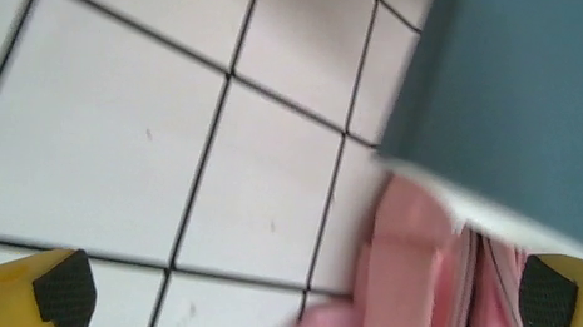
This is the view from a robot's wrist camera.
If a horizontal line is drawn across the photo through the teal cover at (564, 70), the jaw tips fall below it.
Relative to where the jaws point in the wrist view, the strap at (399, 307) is 0.17 metres down.
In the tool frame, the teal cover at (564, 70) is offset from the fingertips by 0.07 metres right, 0.02 metres up and 0.05 metres forward.
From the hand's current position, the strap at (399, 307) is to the right.
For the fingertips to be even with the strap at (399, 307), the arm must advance 0.13 metres.
